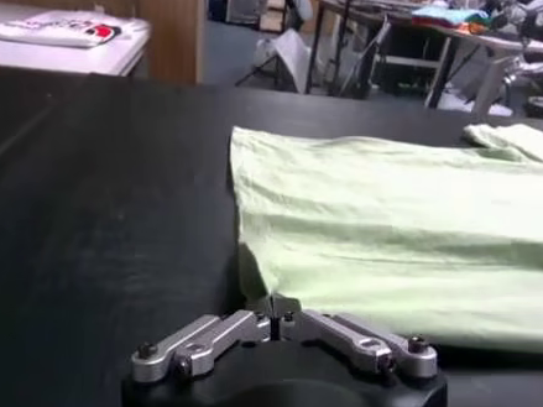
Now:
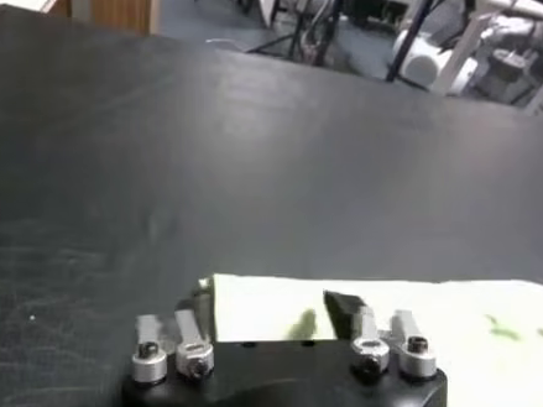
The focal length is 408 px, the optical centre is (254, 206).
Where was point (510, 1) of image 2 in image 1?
[522, 45]
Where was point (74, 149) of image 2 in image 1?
[144, 146]
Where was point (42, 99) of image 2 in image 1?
[121, 122]
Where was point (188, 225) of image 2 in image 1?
[223, 183]
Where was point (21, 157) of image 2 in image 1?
[110, 150]
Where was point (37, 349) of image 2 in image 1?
[126, 234]
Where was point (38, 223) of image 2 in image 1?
[123, 180]
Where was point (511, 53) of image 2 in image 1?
out of view
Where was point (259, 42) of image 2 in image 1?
hidden
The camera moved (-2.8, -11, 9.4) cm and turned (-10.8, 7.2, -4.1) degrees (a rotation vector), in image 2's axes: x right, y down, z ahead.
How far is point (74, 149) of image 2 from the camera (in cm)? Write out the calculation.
Same point in image 1: (144, 146)
Lens distortion: small
Corrected for the turn = (144, 146) rotated by (10.8, -7.2, 4.1) degrees = (87, 49)
Parallax in y = 49 - 149 = -100 px
Pixels from centre = 49 - 206 = -157 px
Depth = (focal length × move down - pixels from centre × move ahead) / parallax = (408 × (-11) - (-157) × 9.4) / (-100) = (-4488 - (-1475.8)) / (-100) = -3012.2 / (-100) = 30.1 cm
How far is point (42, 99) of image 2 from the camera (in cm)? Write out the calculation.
Same point in image 1: (121, 122)
Lens distortion: small
Corrected for the turn = (121, 122) rotated by (10.8, -7.2, 4.1) degrees = (61, 18)
Parallax in y = 18 - 99 = -81 px
Pixels from centre = 18 - 206 = -188 px
Depth = (focal length × move down - pixels from centre × move ahead) / parallax = (408 × (-11) - (-188) × 9.4) / (-81) = (-4488 - (-1767.2)) / (-81) = -2720.8 / (-81) = 33.6 cm
